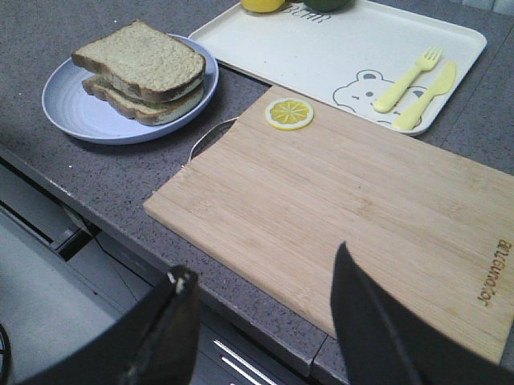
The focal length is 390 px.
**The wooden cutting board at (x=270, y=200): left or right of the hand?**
Right

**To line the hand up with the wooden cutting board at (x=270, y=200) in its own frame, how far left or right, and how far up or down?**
Right by 1.1 cm; down by 8.5 cm

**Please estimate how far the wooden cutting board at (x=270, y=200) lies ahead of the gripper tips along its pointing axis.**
Around 26.6 cm

